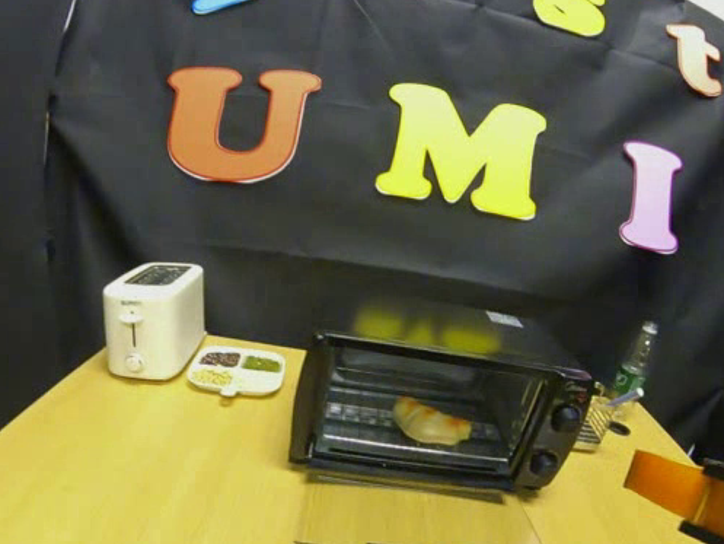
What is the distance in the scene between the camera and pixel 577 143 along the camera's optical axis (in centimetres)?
90.1

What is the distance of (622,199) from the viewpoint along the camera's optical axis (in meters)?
0.886

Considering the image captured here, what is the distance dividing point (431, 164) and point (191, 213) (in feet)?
1.556

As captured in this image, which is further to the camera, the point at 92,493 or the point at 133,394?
the point at 133,394

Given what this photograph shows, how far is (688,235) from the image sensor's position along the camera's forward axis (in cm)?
87.6

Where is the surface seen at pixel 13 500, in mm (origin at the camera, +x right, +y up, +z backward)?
(-335, -224, -299)

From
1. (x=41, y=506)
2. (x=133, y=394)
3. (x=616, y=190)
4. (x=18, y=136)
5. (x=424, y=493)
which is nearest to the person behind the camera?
(x=41, y=506)

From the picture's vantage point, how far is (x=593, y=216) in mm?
897

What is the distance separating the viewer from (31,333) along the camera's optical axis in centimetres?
74.5

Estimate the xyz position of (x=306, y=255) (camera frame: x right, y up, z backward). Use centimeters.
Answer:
(-10.5, 3.7, -89.3)

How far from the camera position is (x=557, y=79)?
2.905 feet

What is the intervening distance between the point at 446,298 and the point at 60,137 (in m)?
0.862

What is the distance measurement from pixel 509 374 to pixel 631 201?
0.688m

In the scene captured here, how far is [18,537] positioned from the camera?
10.07 inches

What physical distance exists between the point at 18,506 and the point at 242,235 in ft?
2.189

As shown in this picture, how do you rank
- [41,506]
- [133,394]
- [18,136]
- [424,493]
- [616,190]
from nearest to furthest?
[41,506]
[424,493]
[133,394]
[18,136]
[616,190]

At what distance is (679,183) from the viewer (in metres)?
0.860

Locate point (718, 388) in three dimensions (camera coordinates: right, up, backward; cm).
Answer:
(93.9, -26.6, -91.8)

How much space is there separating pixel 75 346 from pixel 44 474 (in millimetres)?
580

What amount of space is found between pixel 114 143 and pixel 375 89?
0.515m

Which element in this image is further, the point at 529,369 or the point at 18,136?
the point at 18,136

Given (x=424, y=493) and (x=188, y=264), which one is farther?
(x=188, y=264)

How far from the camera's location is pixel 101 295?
0.852m
